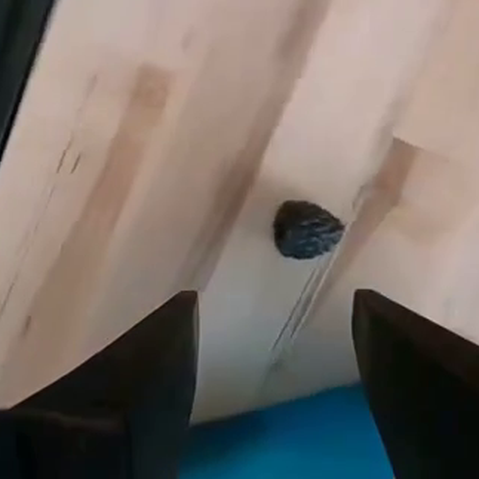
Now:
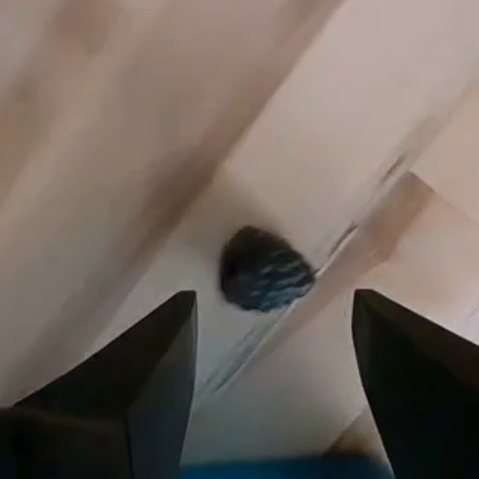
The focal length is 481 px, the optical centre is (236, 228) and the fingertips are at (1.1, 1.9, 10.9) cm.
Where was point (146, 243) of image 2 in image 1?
[221, 227]
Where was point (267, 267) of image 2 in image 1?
[304, 222]
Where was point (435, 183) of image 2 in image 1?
[417, 142]
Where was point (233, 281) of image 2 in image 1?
[284, 240]
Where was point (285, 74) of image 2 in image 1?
[289, 93]
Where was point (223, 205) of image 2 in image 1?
[268, 189]
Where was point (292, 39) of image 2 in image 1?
[288, 70]
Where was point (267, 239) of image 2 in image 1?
[302, 204]
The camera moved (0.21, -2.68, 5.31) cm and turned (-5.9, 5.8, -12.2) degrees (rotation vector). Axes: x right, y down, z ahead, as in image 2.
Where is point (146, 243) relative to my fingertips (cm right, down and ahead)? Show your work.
Same point in image 1: (221, 227)
Lens distortion: small
Corrected for the turn = (221, 227) rotated by (5.9, -5.8, 12.2) degrees = (178, 169)
Disparity in y = 169 − 243 = -74 px
Pixels from centre = 169 − 228 = -59 px
Depth = (focal length × move down − pixels from centre × move ahead) ÷ disparity = (481 × (-2.68) − (-59) × 5.31) ÷ (-74) = (-1289.08 − (-313.29)) ÷ (-74) = -975.79 ÷ (-74) = 13.2 cm
Right of the camera = (x − centre x) × depth ÷ focal length = (146 − 236) × 13.2 ÷ 481 = -2.5 cm
Down from the camera = (y − centre y) × depth ÷ focal length = (243 − 228) × 13.2 ÷ 481 = 0.4 cm
From the fingertips = (right, down, depth) − fingertips = (-2.5, 0.4, 13.2) − (1.1, 1.9, 10.9) = (-3.6, -1.5, 2.3) cm
Between the fingers? no
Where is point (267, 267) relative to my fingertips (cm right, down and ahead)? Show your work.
Same point in image 1: (304, 222)
Lens distortion: small
Corrected for the turn = (304, 222) rotated by (5.9, -5.8, 12.2) degrees = (260, 182)
Disparity in y = 182 − 267 = -85 px
Pixels from centre = 182 − 228 = -46 px
Depth = (focal length × move down − pixels from centre × move ahead) ÷ disparity = (481 × (-2.68) − (-46) × 5.31) ÷ (-85) = (-1289.08 − (-244.26)) ÷ (-85) = -1044.82 ÷ (-85) = 12.3 cm
Right of the camera = (x − centre x) × depth ÷ focal length = (267 − 236) × 12.3 ÷ 481 = 0.8 cm
Down from the camera = (y − centre y) × depth ÷ focal length = (267 − 228) × 12.3 ÷ 481 = 1.0 cm
From the fingertips = (right, down, depth) − fingertips = (0.8, 1.0, 12.3) − (1.1, 1.9, 10.9) = (-0.3, -0.9, 1.4) cm
Between the fingers? no
